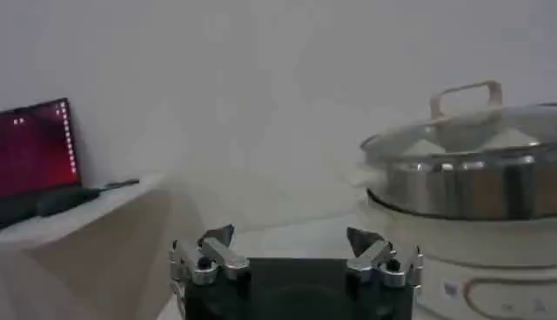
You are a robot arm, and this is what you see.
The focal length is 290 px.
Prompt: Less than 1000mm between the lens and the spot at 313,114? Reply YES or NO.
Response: YES

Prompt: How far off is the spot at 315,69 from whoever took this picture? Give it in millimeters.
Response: The spot at 315,69 sits 668mm from the camera.

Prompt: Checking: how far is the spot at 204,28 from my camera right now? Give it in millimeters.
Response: As far as I can tell, the spot at 204,28 is 677mm from the camera.

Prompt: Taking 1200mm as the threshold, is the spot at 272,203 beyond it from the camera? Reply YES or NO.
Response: NO

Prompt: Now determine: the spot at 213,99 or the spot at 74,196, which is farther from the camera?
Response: Of the spot at 213,99 and the spot at 74,196, the one farther from the camera is the spot at 213,99.

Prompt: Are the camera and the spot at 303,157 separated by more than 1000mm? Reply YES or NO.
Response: NO

